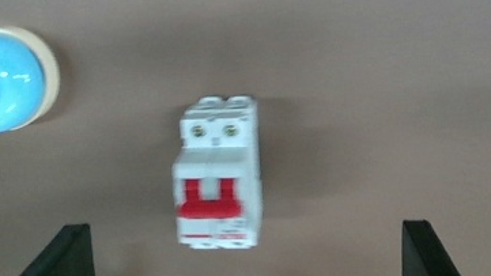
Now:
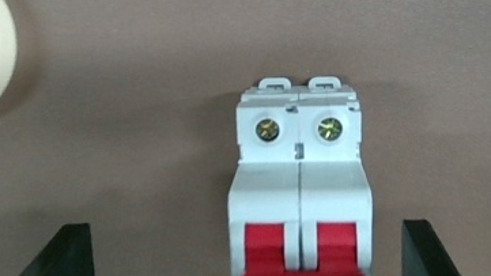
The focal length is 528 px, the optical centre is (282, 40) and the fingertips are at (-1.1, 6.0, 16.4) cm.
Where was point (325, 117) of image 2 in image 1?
[228, 124]
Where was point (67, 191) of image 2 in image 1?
[92, 162]
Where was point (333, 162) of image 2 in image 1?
[232, 147]
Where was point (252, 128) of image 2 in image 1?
[190, 130]
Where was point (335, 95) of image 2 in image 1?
[237, 110]
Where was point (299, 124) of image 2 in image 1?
[215, 128]
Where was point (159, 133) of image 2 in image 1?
[143, 128]
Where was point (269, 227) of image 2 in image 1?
[195, 180]
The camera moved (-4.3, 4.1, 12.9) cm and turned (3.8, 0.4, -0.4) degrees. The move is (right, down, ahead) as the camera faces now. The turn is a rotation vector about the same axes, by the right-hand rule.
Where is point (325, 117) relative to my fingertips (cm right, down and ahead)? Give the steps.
Same point in image 1: (228, 124)
Lens distortion: small
With the camera's turn undone = (228, 124) rotated by (-3.8, -0.4, 0.4) degrees = (223, 160)
Disparity in x = 223 − 325 = -102 px
Pixels from centre = 223 − 282 = -59 px
Depth = (focal length × move right − pixels from centre × move ahead) ÷ disparity = (528 × (-4.3) − (-59) × 12.9) ÷ (-102) = (-2270.4 − (-761.1)) ÷ (-102) = -1509.3 ÷ (-102) = 14.8 cm
Right of the camera = (x − centre x) × depth ÷ focal length = (325 − 282) × 14.8 ÷ 528 = 1.2 cm
Down from the camera = (y − centre y) × depth ÷ focal length = (117 − 40) × 14.8 ÷ 528 = 2.2 cm
Offset = (right, down, depth) − fingertips = (1.2, 2.2, 14.8) − (-1.1, 6.0, 16.4) = (2.3, -3.8, -1.6) cm
Is that point where the fingertips would close? no
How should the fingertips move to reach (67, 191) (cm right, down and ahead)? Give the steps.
Same point in image 1: (92, 162)
Lens distortion: small
With the camera's turn undone = (92, 162) rotated by (-3.8, -0.4, 0.4) degrees = (83, 199)
Disparity in x = 83 − 67 = 16 px
Pixels from centre = 83 − 282 = -199 px
Depth = (focal length × move right − pixels from centre × move ahead) ÷ disparity = (528 × (-4.3) − (-199) × 12.9) ÷ 16 = (-2270.4 − (-2567.1)) ÷ 16 = 296.7 ÷ 16 = 18.5 cm
Right of the camera = (x − centre x) × depth ÷ focal length = (67 − 282) × 18.5 ÷ 528 = -7.5 cm
Down from the camera = (y − centre y) × depth ÷ focal length = (191 − 40) × 18.5 ÷ 528 = 5.3 cm
Offset = (right, down, depth) − fingertips = (-7.5, 5.3, 18.5) − (-1.1, 6.0, 16.4) = (-6.4, -0.7, 2.1) cm
Is that point where the fingertips would close? no
